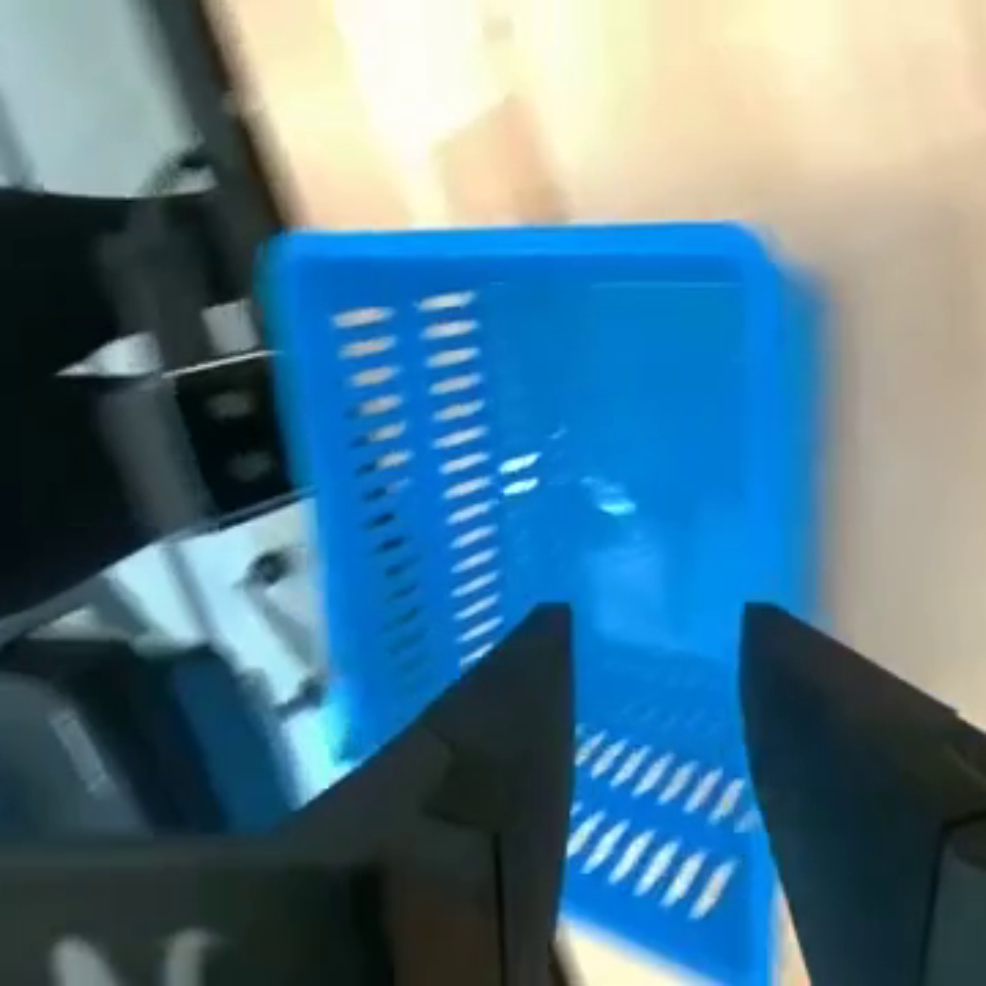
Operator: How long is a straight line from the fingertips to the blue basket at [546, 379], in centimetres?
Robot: 13.7
